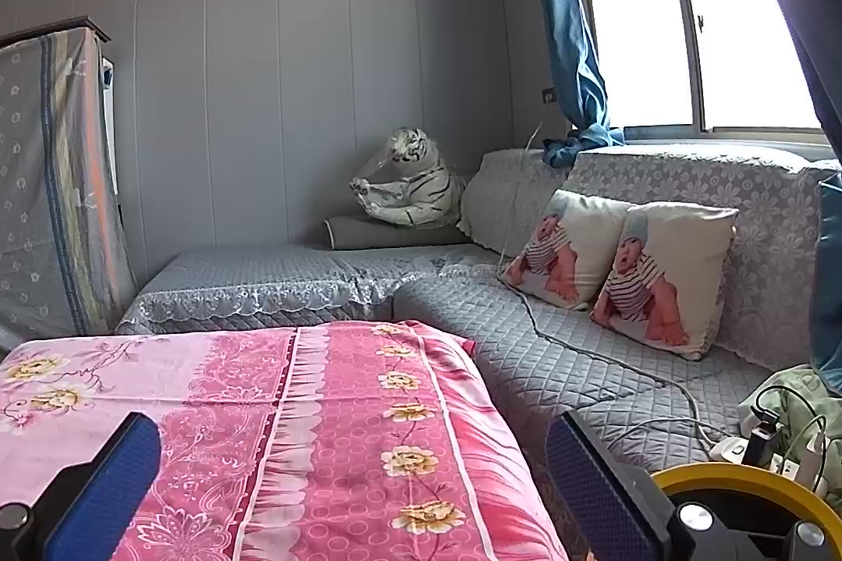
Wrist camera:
Is the toy tiger at pixel (423, 192)'s width under 20 cm?
A. Yes
B. No
B
closer to camera: the round yellow-rimmed bin at pixel (705, 481) or the toy tiger at pixel (423, 192)?
A. the toy tiger
B. the round yellow-rimmed bin
B
